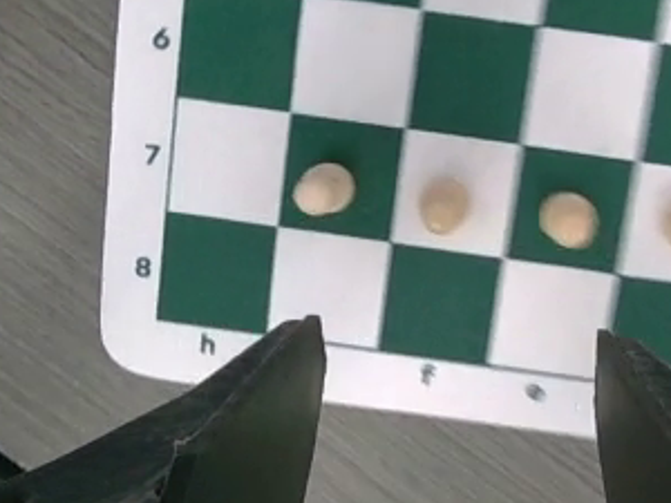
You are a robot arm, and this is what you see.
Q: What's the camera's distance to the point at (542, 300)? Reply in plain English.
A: The distance from the camera to the point at (542, 300) is 279 millimetres.
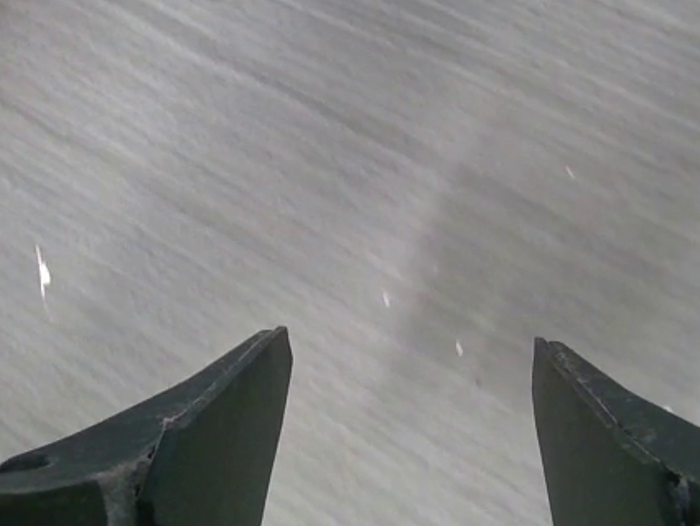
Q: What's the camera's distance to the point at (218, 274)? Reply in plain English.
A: The distance from the camera to the point at (218, 274) is 283 millimetres.
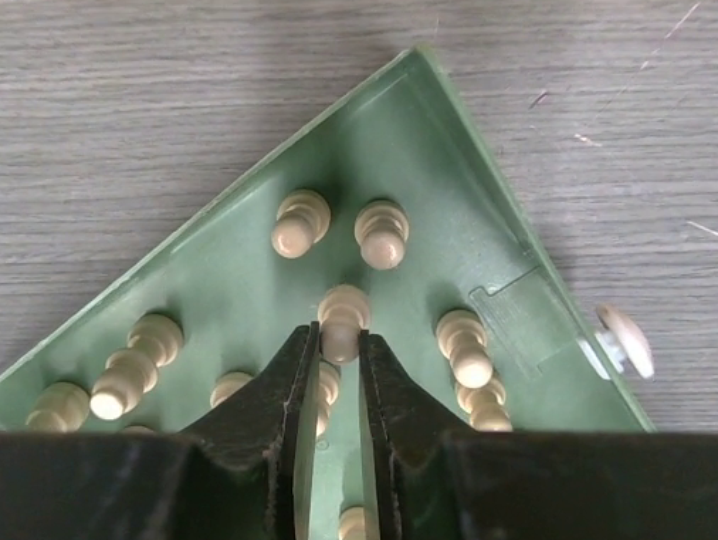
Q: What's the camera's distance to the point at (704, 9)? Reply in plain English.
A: The distance from the camera to the point at (704, 9) is 149 millimetres.
